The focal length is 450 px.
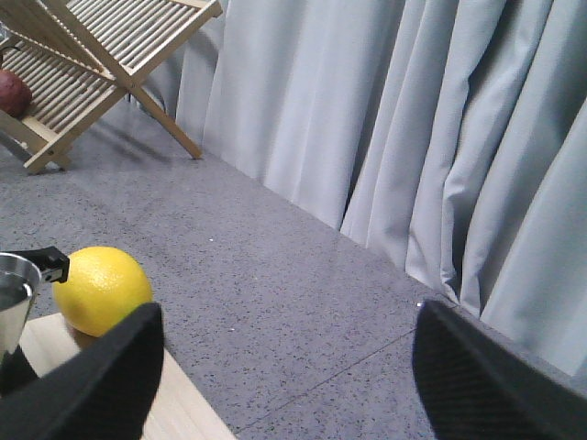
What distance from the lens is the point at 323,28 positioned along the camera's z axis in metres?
0.662

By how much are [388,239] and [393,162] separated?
4.24 inches

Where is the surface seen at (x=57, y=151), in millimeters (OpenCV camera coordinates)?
(-345, -85, 654)

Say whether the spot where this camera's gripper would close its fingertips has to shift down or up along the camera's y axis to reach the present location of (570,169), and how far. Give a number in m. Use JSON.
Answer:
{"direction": "up", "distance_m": 0.072}

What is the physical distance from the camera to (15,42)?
0.906 meters

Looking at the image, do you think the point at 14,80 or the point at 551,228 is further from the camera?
the point at 14,80

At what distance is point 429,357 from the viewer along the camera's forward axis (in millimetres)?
106

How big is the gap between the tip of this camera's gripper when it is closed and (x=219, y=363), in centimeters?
29.2

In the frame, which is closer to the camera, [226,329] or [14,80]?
[226,329]

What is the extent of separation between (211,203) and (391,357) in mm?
359

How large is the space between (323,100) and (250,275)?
289 millimetres

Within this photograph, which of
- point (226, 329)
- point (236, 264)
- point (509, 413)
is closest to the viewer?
point (509, 413)

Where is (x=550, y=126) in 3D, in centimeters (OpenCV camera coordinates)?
(25.3, -8.4, 45.1)

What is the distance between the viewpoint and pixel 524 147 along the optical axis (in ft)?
1.502

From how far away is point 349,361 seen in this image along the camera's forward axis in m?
0.420

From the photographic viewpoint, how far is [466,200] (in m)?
0.509

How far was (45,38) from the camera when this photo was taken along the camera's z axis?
76.9 cm

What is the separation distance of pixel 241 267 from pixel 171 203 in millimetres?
182

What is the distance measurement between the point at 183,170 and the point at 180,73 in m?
0.267

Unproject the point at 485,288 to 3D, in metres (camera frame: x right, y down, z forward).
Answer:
(0.221, 0.091, 0.528)

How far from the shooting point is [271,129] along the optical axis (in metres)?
0.785

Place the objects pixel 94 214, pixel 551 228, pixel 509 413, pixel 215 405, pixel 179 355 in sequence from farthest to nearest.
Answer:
pixel 94 214 → pixel 551 228 → pixel 179 355 → pixel 215 405 → pixel 509 413

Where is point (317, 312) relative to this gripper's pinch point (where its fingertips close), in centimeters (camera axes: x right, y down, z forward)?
(2.2, 7.7, 36.4)

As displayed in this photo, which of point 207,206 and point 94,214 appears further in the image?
point 207,206

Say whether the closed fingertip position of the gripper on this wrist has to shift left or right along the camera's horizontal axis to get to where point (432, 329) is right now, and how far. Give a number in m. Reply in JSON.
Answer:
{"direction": "right", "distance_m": 0.030}

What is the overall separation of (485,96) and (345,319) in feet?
0.910

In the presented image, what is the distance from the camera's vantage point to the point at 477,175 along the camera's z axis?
496mm
